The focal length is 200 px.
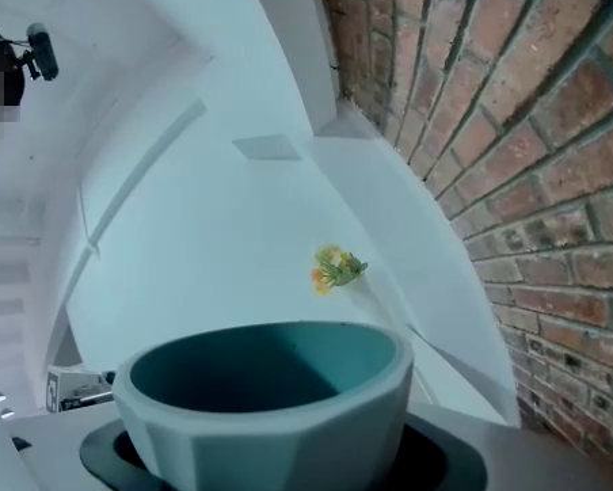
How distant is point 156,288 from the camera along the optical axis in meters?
0.854

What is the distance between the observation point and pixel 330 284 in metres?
0.509

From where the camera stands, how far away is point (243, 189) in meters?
0.818

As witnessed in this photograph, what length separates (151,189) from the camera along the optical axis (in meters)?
0.956

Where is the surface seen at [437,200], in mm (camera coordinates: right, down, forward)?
(331, -123, 494)

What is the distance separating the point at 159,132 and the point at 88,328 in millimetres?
1569

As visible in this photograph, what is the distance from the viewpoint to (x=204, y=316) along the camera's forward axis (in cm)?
77.0

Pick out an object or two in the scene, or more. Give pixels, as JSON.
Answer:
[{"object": "round teal cup", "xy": [261, 387]}]

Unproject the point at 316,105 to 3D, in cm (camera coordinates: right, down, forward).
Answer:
(3.5, -37.7, 51.9)

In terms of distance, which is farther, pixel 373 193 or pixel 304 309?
pixel 304 309

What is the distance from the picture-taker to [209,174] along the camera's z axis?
0.871m

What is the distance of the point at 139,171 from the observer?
0.974m

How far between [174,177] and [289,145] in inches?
25.40

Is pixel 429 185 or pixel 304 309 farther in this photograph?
pixel 304 309

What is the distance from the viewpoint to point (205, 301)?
77.9cm

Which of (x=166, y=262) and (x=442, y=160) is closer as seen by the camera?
(x=442, y=160)

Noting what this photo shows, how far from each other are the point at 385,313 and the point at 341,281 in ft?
0.505

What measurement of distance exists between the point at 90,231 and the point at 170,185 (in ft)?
2.813
